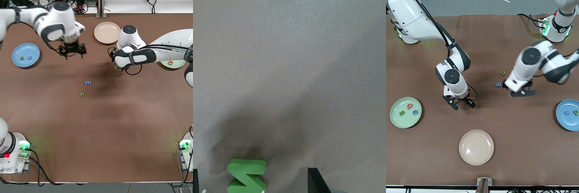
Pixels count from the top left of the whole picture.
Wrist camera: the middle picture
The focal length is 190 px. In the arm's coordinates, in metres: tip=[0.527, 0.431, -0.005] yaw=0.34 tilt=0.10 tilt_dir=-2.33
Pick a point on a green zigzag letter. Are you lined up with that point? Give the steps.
Green zigzag letter: pixel (246, 178)
Where the gripper would land: (252, 171)
Gap right in the image ~ -0.005 m
Gap up in the image ~ -0.001 m
Image right, in the arm's axes = (cos(yaw), sin(yaw)) = (cos(0.34), sin(0.34)) = (0.943, 0.333)
Image up, in the arm's axes = (-sin(yaw), cos(yaw)) = (-0.333, 0.943)
Move = gap right * image right + gap up * image up = -0.005 * (0.943, 0.333) + (-0.001) * (-0.333, 0.943) = (-0.004, -0.003) m
New position = tip + move = (0.527, 0.431) + (-0.004, -0.003) = (0.523, 0.428) m
Distance to move = sqrt((-0.004)**2 + (-0.003)**2) = 0.005 m
Lined up (within 0.02 m)? 0.005 < 0.02, so yes
